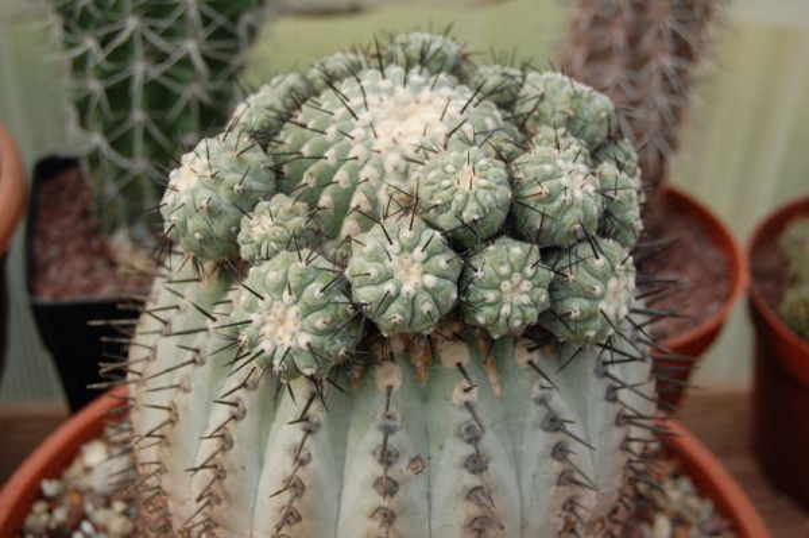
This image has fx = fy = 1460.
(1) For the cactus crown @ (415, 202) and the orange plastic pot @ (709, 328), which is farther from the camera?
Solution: The orange plastic pot.
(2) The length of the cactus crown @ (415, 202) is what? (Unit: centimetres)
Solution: 10.5 cm.
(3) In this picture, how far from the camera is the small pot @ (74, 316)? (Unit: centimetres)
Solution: 45.2 cm.
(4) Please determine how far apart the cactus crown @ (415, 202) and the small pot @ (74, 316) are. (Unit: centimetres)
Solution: 17.4 cm.
